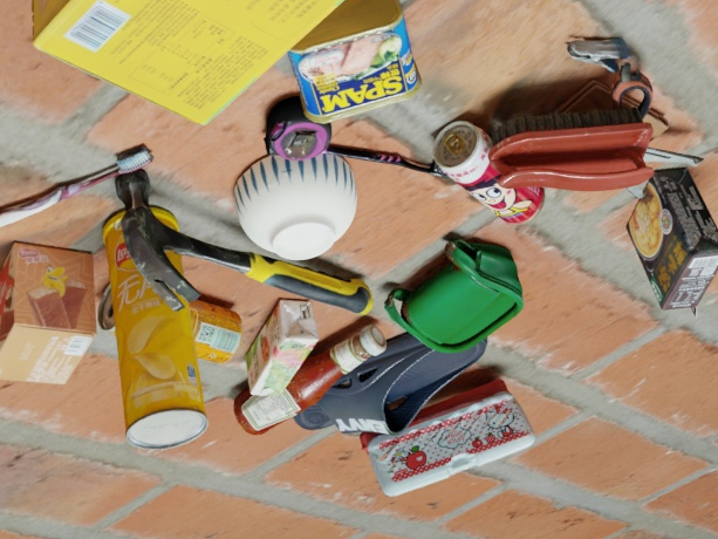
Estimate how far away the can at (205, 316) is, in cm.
110.6
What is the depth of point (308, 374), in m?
1.225
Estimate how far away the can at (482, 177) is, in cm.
103.3
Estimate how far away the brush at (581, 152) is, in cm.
96.7
